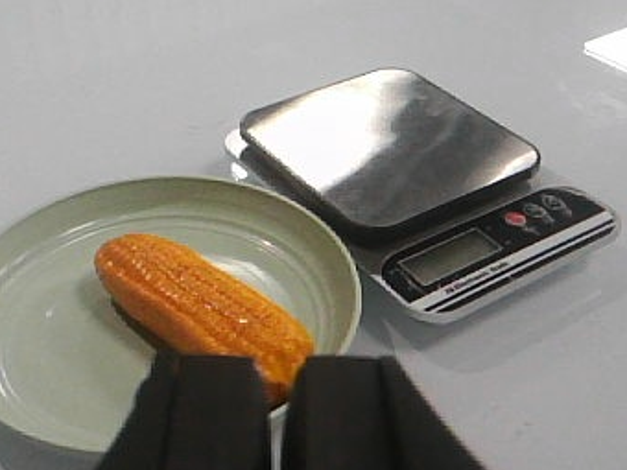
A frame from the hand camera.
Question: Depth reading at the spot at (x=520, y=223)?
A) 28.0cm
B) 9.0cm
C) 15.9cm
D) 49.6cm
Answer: D) 49.6cm

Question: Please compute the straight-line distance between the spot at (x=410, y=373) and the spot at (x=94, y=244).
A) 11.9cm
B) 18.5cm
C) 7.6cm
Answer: B) 18.5cm

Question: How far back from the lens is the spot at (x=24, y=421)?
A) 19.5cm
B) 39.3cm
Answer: B) 39.3cm

